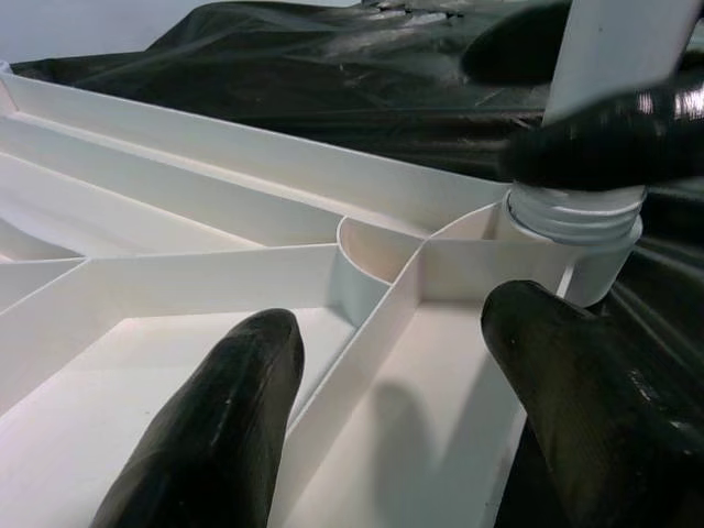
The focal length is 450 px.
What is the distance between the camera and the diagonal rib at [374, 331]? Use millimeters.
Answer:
I'd say 149 millimeters.
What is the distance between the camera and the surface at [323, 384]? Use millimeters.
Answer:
I'd say 127 millimeters.
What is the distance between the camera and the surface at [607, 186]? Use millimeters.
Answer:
I'd say 132 millimeters.
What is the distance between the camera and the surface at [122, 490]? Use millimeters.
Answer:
I'd say 56 millimeters.
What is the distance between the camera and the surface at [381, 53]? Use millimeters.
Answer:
I'd say 398 millimeters.
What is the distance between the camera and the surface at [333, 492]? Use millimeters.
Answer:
I'd say 120 millimeters.
